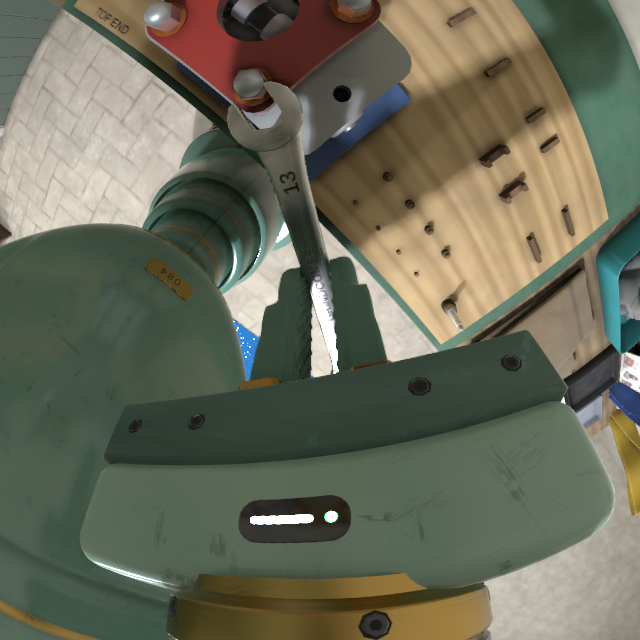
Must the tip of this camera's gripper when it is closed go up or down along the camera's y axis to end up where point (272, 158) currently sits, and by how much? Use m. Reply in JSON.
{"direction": "up", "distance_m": 0.045}

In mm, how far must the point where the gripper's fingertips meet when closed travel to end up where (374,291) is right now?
1276

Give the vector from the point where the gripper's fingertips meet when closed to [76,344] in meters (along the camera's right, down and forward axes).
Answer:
(-0.187, 0.039, 0.034)

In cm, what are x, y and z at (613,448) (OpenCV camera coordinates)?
(244.5, 107.0, 158.0)

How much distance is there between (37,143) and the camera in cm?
84.6

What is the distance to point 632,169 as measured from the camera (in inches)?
11.81

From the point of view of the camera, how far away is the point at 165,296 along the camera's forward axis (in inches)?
11.07

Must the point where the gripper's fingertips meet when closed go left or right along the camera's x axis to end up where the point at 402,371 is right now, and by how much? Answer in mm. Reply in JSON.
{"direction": "right", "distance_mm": 17}

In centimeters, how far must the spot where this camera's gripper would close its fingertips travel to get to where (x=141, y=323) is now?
18.5

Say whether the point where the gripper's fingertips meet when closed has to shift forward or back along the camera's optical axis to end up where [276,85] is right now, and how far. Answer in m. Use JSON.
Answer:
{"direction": "back", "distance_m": 0.058}

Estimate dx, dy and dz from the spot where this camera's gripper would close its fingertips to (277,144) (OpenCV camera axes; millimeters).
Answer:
(-17, -49, -44)

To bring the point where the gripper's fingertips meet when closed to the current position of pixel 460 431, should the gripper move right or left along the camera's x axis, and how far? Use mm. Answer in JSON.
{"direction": "right", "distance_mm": 25}

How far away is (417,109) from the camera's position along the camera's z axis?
292 millimetres

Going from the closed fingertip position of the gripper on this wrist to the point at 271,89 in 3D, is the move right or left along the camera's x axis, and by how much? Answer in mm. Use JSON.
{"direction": "left", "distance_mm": 19}

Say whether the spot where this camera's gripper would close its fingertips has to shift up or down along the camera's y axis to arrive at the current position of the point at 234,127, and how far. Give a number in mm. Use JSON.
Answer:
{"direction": "up", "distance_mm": 56}

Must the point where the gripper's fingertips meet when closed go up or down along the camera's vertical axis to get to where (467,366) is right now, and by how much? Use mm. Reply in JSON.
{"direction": "down", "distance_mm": 29}

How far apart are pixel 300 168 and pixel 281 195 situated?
0.014 metres

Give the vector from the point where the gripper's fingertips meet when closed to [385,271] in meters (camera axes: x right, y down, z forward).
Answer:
(0.092, -0.049, 0.274)

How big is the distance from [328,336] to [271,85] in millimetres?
124
